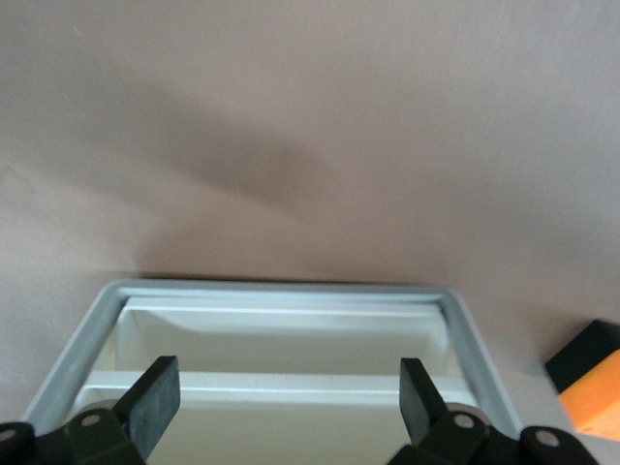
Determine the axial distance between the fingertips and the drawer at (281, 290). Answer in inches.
5.4 inches.

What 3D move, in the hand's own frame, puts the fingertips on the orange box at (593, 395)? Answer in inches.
Right by 9.7 inches, then down by 3.4 inches, then forward by 5.7 inches.

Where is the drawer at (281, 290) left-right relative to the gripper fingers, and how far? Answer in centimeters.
Left by 1.5 centimeters.

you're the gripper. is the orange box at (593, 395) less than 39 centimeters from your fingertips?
Yep.

